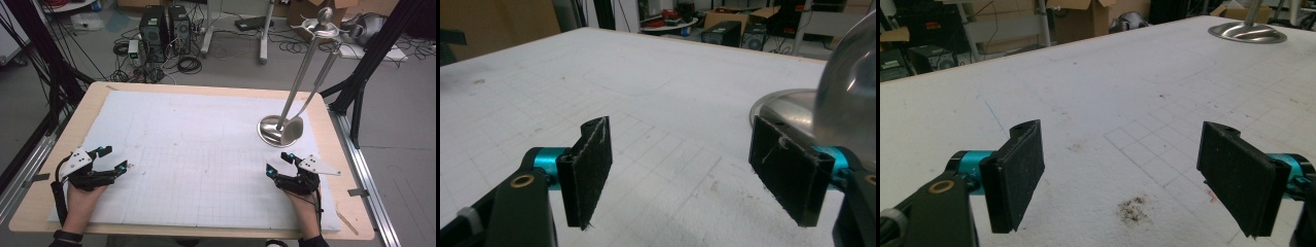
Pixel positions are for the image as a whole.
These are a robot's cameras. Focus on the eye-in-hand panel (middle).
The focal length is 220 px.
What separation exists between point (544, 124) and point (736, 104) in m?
0.227

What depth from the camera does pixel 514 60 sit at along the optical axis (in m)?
0.470

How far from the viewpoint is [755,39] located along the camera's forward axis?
155.0 cm

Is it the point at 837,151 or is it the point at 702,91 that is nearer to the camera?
the point at 837,151

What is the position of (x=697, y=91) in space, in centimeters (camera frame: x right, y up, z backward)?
(5.2, 4.1, -29.4)

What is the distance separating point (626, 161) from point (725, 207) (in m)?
0.091

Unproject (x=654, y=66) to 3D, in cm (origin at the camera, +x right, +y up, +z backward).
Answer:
(-0.6, 9.6, -38.0)

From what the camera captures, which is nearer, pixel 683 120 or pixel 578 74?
pixel 683 120

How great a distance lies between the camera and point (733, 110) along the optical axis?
0.252 metres

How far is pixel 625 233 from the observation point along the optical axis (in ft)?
0.482

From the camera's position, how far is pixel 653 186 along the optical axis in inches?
6.98

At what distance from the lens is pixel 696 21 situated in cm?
288.0

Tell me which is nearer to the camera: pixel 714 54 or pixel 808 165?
pixel 808 165

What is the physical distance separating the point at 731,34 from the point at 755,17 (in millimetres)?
764

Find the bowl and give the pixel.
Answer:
(850, 87)

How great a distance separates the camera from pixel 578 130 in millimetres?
245

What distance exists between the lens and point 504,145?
0.235 meters

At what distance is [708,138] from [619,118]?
0.105 metres
